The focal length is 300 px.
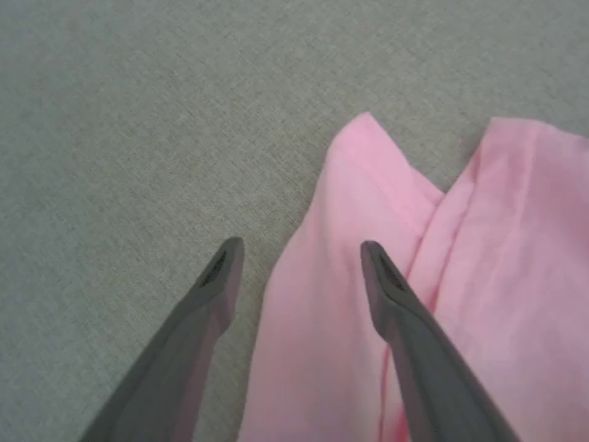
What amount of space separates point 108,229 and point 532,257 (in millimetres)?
192

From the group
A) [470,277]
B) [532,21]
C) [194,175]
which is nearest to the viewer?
[470,277]

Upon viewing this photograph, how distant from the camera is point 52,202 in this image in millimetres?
151

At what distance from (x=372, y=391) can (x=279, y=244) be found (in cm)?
7.1

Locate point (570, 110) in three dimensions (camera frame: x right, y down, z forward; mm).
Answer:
(143, -57, 153)

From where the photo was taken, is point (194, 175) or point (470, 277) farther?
point (194, 175)

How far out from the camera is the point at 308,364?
126 millimetres

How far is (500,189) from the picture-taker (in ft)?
0.44

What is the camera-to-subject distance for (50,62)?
0.17 metres

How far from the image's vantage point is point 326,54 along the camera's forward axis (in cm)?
16.0

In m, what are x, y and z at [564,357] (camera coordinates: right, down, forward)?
(0.109, 0.055, 0.120)

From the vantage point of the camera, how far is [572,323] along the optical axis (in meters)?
0.12

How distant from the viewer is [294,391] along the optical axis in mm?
125

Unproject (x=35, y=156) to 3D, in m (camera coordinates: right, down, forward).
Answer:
(-0.138, -0.035, 0.156)

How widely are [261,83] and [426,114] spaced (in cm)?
8.5

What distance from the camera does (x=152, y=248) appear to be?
14.3 cm

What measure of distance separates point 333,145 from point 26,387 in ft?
0.61

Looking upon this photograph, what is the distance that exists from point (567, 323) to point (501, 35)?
151mm

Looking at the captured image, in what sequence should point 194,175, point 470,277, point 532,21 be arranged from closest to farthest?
point 470,277
point 194,175
point 532,21

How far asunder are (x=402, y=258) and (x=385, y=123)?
6.7 cm

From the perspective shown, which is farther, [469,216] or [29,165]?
[29,165]

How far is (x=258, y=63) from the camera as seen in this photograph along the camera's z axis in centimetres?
16.0
